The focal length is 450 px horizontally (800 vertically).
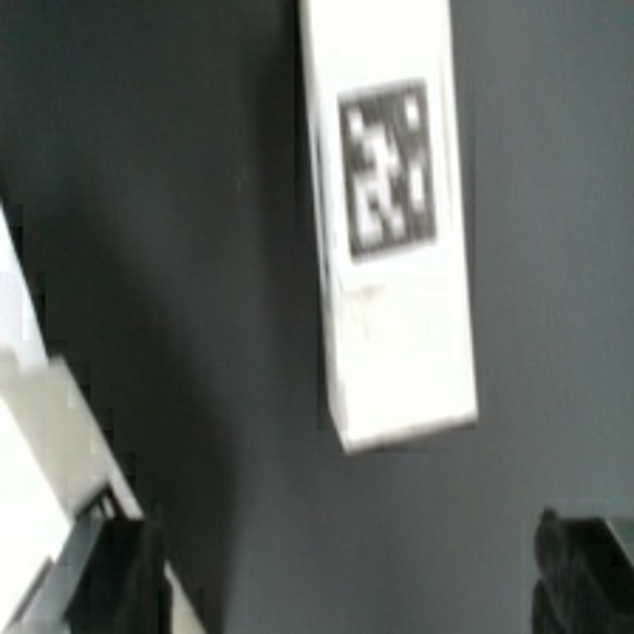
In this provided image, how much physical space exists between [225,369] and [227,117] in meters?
0.04

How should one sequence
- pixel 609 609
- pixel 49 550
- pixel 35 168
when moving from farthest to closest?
pixel 35 168, pixel 49 550, pixel 609 609

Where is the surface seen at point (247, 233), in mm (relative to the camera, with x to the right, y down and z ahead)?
(-21, -12, 126)

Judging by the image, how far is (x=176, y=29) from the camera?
0.404 feet

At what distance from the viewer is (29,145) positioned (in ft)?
0.40

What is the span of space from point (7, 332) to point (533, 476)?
0.495ft

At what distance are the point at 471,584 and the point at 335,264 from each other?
74 mm

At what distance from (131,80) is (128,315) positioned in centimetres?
3.6

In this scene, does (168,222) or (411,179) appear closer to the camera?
(411,179)

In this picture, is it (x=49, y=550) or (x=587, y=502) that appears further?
(x=587, y=502)

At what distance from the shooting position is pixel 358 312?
0.324 ft

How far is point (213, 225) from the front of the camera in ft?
0.41

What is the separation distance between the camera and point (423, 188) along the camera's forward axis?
9.9 centimetres

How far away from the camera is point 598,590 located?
0.07 m

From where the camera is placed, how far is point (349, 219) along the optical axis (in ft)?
0.32

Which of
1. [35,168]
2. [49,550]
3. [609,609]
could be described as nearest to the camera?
[609,609]

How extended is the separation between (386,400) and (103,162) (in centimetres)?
8.5

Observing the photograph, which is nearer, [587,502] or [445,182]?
[445,182]

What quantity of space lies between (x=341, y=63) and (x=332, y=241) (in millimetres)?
22

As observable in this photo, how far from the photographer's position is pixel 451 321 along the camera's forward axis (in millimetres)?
100

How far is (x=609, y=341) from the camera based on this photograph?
0.444 feet

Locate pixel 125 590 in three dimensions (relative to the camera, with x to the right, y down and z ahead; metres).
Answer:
(-0.029, 0.023, 0.067)

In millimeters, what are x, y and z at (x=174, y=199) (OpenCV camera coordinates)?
(-41, -18, 124)
